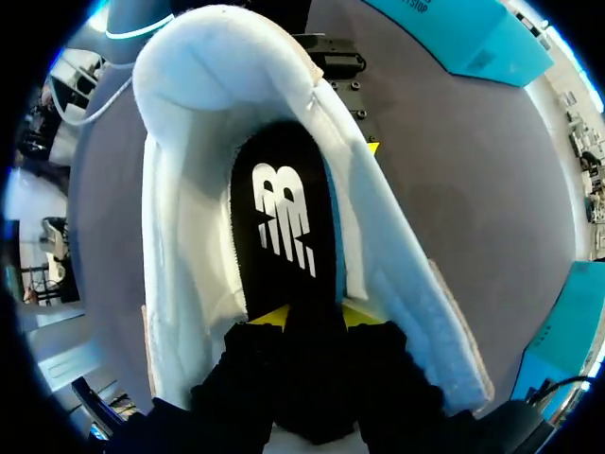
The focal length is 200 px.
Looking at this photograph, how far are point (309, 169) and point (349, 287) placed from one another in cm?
6.1

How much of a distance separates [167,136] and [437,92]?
230 millimetres

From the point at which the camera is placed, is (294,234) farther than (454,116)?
No

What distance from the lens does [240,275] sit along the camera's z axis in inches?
4.28

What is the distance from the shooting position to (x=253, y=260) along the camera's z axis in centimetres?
10.5

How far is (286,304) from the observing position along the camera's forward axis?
105mm

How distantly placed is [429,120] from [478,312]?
0.187 m

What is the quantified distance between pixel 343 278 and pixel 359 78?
0.173 meters

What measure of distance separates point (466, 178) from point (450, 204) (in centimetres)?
3.6

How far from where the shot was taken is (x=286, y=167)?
94 millimetres

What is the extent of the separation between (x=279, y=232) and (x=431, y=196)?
0.390 feet

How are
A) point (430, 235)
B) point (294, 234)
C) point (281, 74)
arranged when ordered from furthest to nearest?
point (430, 235), point (294, 234), point (281, 74)

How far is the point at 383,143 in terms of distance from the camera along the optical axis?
0.451 ft

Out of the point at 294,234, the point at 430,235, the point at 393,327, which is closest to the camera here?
the point at 393,327

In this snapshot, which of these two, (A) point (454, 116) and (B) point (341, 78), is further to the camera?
(A) point (454, 116)

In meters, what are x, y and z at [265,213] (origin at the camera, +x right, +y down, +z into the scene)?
(-0.026, -0.010, 0.100)

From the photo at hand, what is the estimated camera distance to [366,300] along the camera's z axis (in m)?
0.093

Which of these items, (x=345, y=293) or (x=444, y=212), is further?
(x=444, y=212)

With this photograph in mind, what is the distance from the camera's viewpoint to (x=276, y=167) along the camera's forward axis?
96mm

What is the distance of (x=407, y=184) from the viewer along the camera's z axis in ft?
0.447

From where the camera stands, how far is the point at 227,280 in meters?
0.103

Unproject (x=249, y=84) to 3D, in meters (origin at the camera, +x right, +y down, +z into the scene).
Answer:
(-0.020, -0.045, 0.046)

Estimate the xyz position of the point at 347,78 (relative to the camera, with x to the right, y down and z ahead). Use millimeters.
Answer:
(19, -93, 94)
